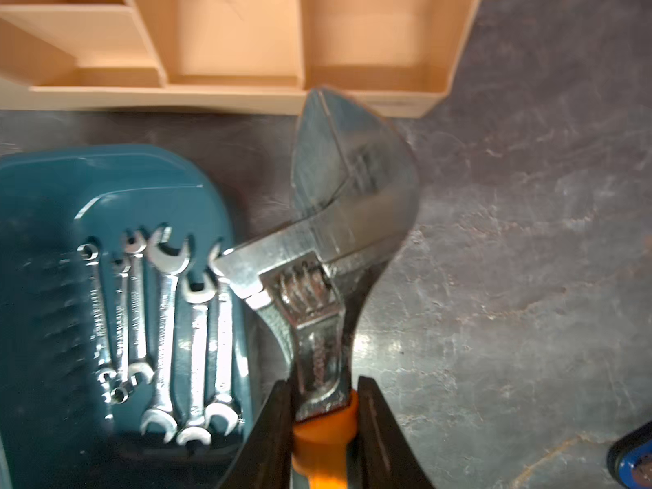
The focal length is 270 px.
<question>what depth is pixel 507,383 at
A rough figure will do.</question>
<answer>23 centimeters</answer>
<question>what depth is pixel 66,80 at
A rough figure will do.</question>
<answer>18 centimeters</answer>
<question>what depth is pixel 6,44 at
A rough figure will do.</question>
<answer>15 centimeters</answer>
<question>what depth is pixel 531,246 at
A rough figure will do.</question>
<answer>21 centimeters</answer>
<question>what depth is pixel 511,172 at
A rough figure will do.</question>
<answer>20 centimeters</answer>
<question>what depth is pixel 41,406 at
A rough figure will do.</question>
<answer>20 centimeters</answer>
